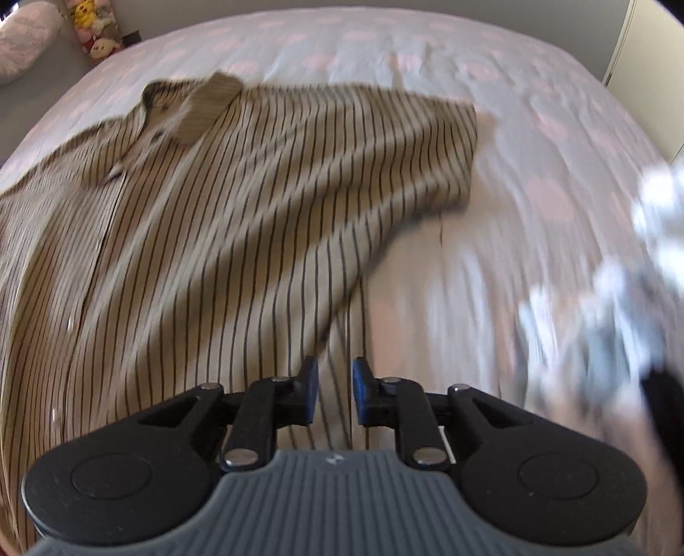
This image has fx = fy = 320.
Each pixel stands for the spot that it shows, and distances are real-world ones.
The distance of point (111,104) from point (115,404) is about 62 centimeters.
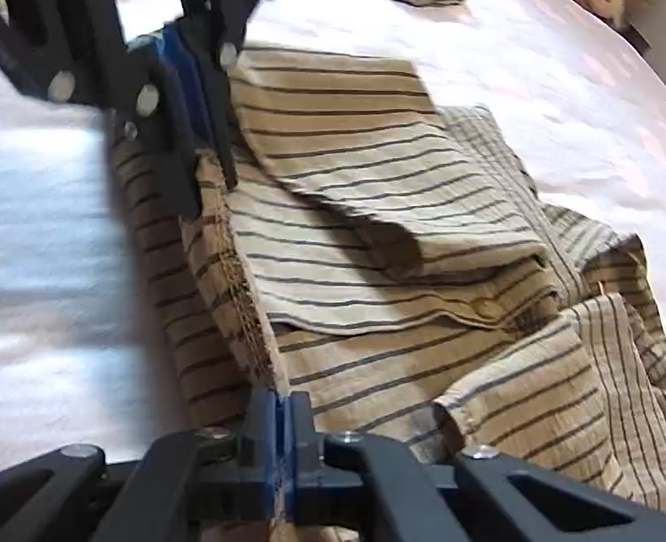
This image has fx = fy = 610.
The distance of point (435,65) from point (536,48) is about 28 centimeters.
